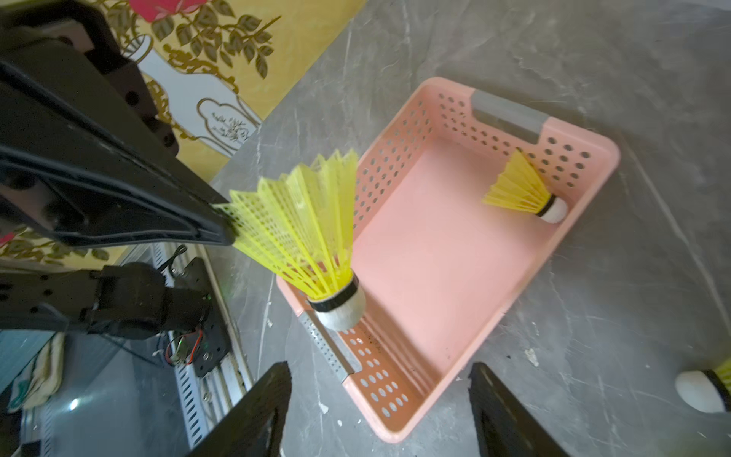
the grey handle at pixel (509, 115) horizontal side vs hand: right
the grey handle at pixel (509, 115) depth (inches): 10.4
